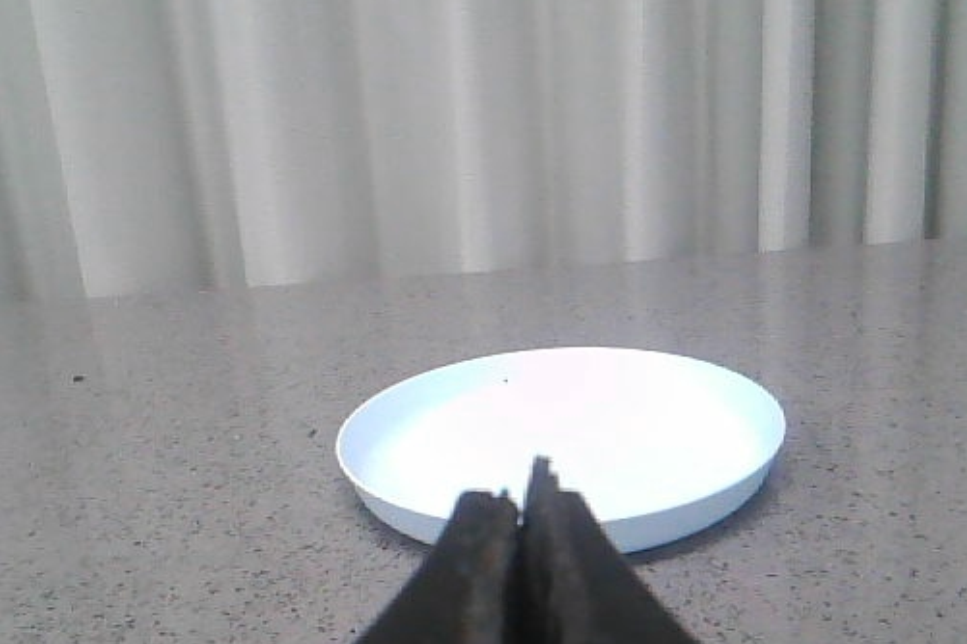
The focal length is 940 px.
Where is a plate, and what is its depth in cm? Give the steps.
Location: (666, 438)
Opposite edges: (338, 438), (774, 455)
Span in pixels = √((774 - 338)² + (455 - 438)²) = 436 px
True span ≈ 17.5 cm
Depth = focal length × true span / span in pixels = 940 × 17.5 / 436 = 37.7 cm
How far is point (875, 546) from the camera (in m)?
0.323
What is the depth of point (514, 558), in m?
0.107
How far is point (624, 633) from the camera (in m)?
0.084
